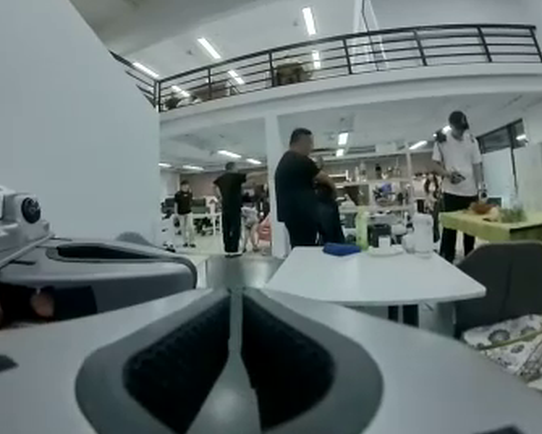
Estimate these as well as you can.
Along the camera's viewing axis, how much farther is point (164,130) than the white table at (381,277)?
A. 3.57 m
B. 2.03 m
A.
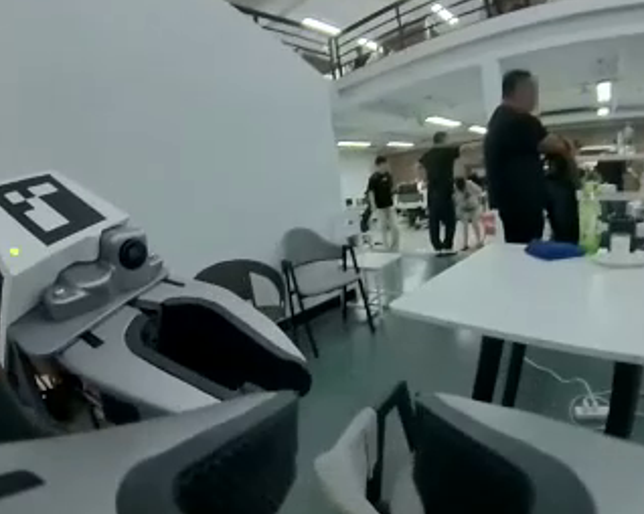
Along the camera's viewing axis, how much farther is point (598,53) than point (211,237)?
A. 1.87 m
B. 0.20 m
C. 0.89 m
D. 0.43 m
D.
